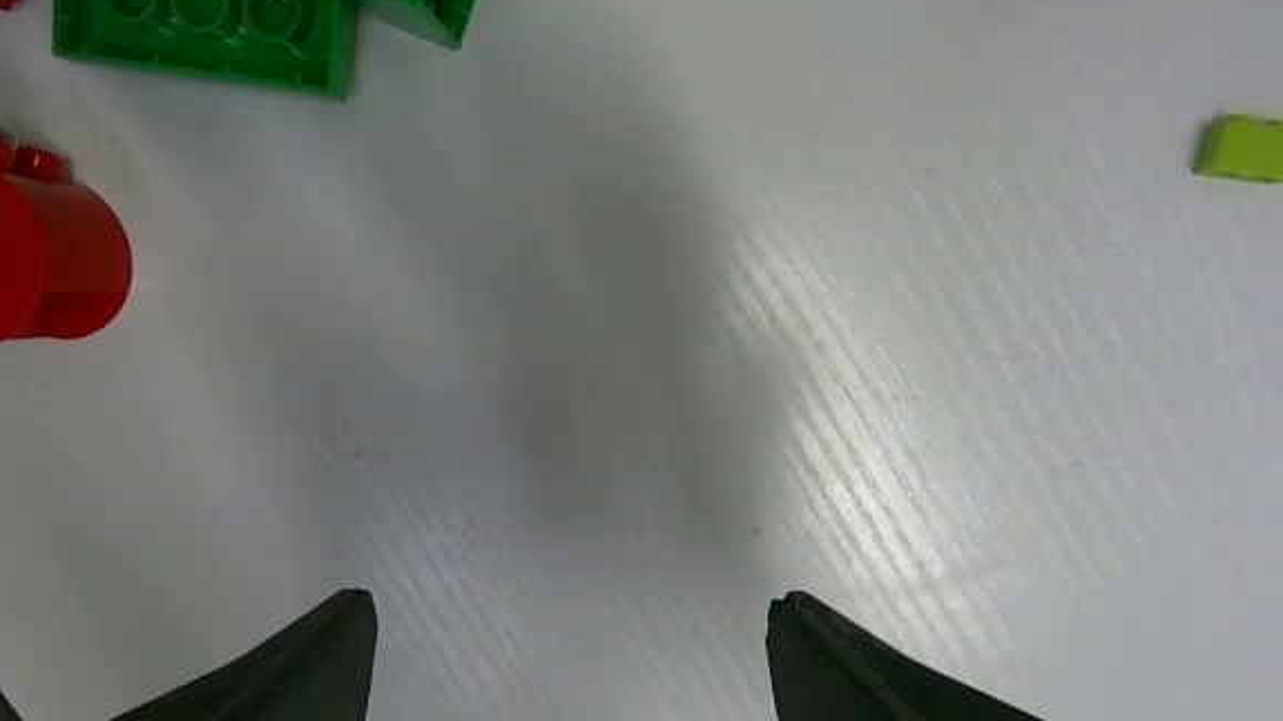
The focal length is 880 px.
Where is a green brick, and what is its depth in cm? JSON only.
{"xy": [1241, 148], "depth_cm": 17.9}
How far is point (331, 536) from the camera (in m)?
0.220
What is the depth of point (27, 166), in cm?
19.5
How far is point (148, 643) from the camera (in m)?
0.231
